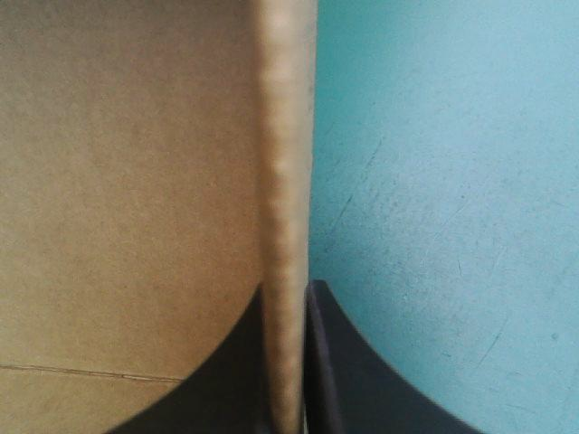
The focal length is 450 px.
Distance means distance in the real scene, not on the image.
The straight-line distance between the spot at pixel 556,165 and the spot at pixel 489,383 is 174 millimeters.
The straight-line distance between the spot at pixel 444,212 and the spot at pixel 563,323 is 111 millimeters.
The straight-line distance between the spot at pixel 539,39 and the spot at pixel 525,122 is 80 millimeters.
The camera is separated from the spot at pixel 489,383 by 318 millimeters.
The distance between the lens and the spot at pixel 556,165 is 353 millimeters.
